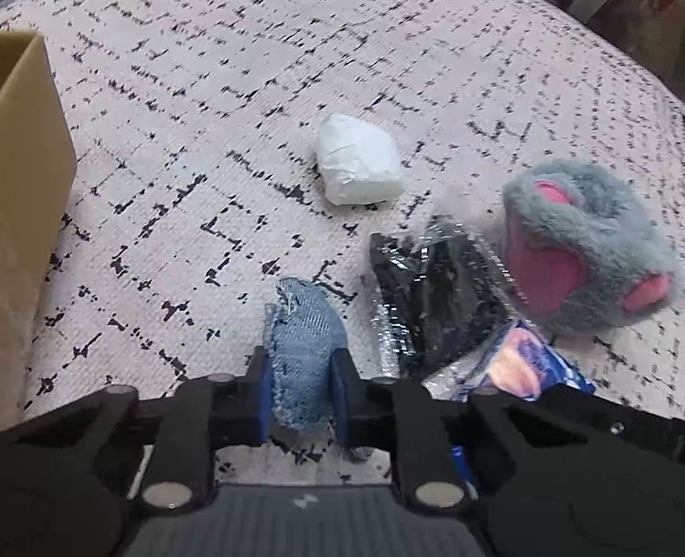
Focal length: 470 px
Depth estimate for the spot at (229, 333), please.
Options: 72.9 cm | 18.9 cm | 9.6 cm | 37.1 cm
18.9 cm
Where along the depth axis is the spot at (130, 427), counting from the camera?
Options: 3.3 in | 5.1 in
3.3 in
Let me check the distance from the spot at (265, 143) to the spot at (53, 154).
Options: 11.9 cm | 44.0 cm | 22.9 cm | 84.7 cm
11.9 cm
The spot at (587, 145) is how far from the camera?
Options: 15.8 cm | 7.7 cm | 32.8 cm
32.8 cm
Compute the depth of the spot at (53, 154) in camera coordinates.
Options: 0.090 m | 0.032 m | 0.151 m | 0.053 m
0.151 m
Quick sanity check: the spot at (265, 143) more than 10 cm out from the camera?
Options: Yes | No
Yes
